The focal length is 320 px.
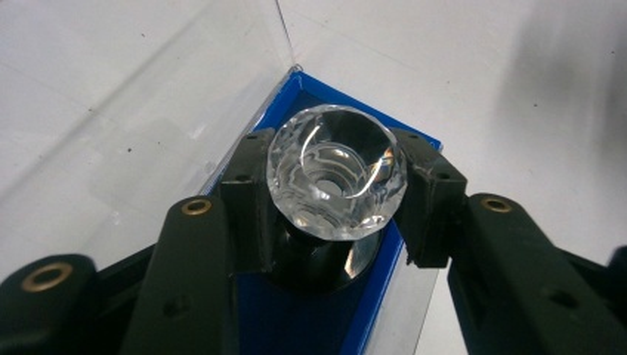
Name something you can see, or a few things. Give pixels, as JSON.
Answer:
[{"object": "faceted clear knob", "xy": [336, 181]}]

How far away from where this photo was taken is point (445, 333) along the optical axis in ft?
0.448

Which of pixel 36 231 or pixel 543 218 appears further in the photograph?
pixel 543 218

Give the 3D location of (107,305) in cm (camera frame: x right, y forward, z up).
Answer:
(-4.2, 6.4, -2.6)

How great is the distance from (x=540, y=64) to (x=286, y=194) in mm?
221

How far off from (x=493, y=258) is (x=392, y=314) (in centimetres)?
8.7

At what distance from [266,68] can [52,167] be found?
0.373ft

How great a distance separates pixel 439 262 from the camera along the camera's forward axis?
0.086 m

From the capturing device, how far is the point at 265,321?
0.116 m

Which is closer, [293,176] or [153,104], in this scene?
[293,176]

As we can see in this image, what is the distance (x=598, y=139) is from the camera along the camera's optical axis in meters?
0.196

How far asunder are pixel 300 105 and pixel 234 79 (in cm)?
4.6

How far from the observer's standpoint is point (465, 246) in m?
0.076

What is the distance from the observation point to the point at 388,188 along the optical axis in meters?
0.094

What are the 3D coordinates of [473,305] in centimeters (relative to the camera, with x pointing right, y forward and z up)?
(3.5, 6.9, -2.8)

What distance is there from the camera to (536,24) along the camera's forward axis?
0.235 m

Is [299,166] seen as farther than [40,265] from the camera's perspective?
Yes

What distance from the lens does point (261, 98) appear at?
17.2cm
